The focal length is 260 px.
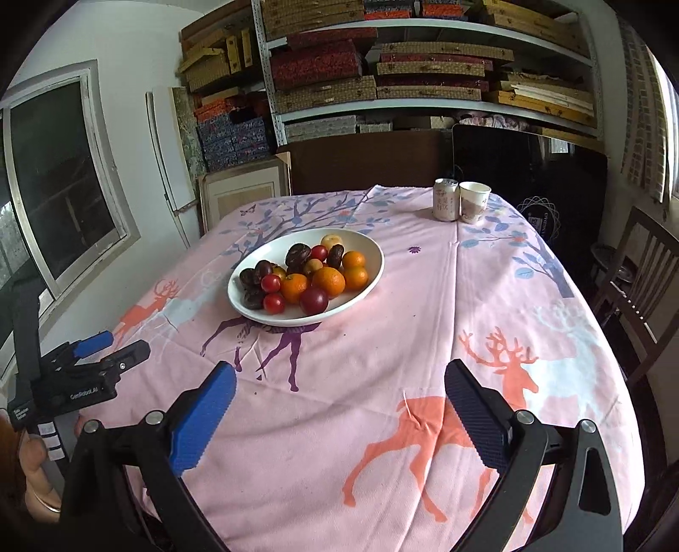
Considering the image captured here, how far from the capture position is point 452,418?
0.711 ft

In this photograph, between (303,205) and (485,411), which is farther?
(303,205)

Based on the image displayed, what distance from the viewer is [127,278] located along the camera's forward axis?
3.412ft

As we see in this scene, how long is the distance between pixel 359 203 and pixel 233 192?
1.05 metres

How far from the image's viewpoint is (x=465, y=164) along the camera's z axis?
3.374 feet

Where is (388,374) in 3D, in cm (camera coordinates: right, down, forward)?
(5.1, 9.4, 27.5)

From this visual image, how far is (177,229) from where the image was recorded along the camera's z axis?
136.8 cm

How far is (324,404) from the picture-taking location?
255 mm

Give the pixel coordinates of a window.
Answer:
[60,183]

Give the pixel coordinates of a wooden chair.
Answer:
[637, 272]

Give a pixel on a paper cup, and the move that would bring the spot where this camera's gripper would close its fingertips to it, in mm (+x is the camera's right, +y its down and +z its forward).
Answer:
[473, 202], offset (283, -224, 360)

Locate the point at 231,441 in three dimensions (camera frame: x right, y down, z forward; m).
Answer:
(-0.115, 0.158, 0.222)

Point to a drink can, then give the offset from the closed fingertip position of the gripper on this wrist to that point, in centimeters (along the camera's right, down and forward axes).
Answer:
[446, 200], offset (22.9, -23.3, 39.0)

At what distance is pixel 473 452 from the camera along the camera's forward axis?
18.3cm

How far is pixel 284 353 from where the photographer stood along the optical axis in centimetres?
31.9

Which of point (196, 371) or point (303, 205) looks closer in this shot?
point (196, 371)

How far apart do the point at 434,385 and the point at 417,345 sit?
5.9 cm

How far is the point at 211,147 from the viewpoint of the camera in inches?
54.84

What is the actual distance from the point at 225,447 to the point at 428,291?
0.34m

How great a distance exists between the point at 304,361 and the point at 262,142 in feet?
4.85

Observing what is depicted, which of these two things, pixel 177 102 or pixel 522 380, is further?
pixel 177 102
